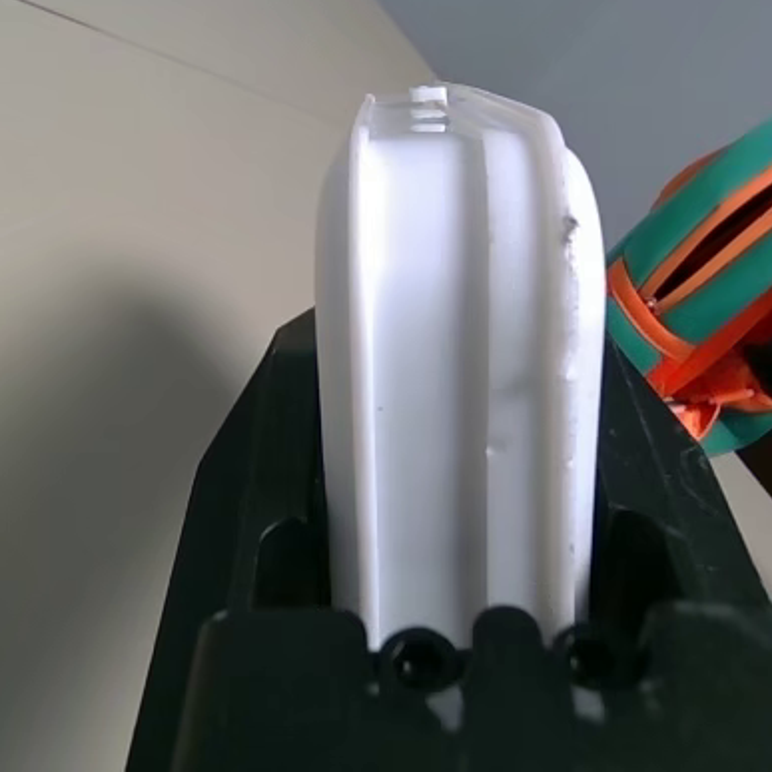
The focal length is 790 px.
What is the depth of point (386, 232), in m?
0.078
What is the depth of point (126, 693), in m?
0.209
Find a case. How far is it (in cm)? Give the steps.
Location: (457, 314)
Opposite edges: (318, 366), (599, 366)
Apparent size = 599 − 318 = 281 px
Physical size ≈ 2.8 cm
Distance = focal length × physical size ÷ apparent size = 790 × 2.8 ÷ 281 = 7.9 cm
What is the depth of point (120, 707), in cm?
20.6
